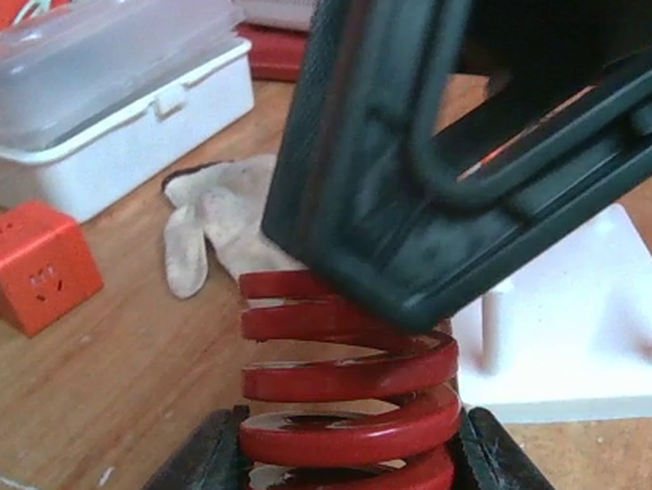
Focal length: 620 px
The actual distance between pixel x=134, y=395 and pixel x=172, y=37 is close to 33.5 cm.
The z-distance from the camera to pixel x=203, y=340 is 37.8 cm.
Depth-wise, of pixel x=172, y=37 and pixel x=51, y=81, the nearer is pixel x=51, y=81.
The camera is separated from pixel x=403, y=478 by 7.4 cm.
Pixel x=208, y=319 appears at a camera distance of 39.3 cm.
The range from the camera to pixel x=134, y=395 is 35.0 cm.
